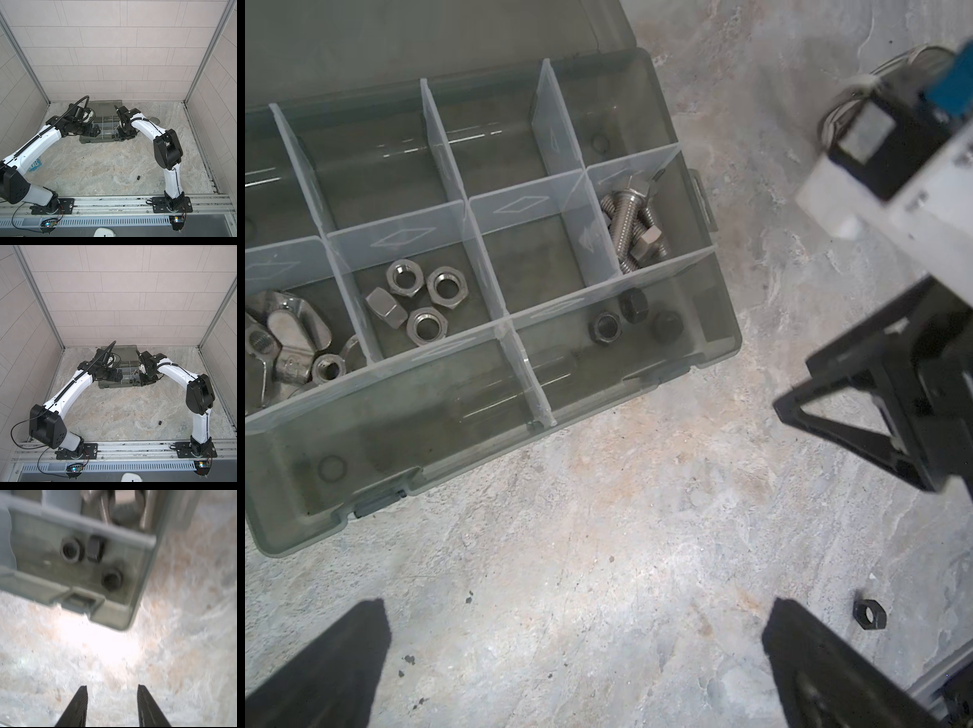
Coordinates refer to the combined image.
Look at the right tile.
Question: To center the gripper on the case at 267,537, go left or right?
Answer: left

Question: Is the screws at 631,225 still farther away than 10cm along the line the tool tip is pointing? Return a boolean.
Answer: true

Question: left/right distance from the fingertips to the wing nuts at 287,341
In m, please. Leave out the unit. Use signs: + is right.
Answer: -0.158

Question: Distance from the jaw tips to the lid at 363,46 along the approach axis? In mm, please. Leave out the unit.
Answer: 268

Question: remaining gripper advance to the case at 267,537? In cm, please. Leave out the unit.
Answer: 8.7

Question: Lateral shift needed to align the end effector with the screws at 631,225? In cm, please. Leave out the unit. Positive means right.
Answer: +3.9

